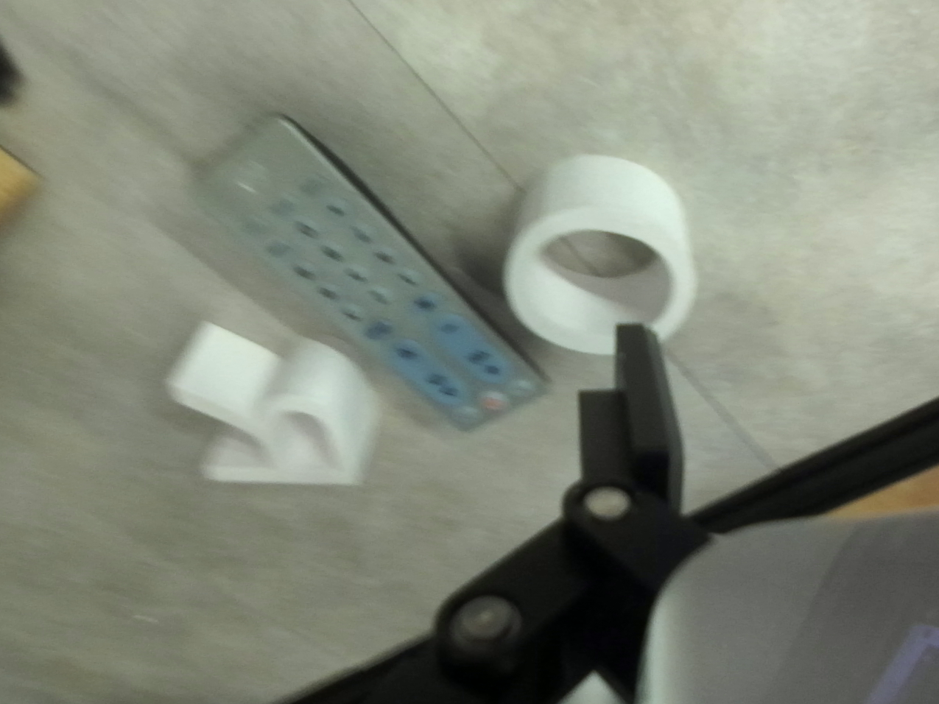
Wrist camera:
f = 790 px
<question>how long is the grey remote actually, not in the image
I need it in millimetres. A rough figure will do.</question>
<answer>About 148 millimeters</answer>
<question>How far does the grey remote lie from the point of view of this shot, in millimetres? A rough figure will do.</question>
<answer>About 277 millimeters</answer>
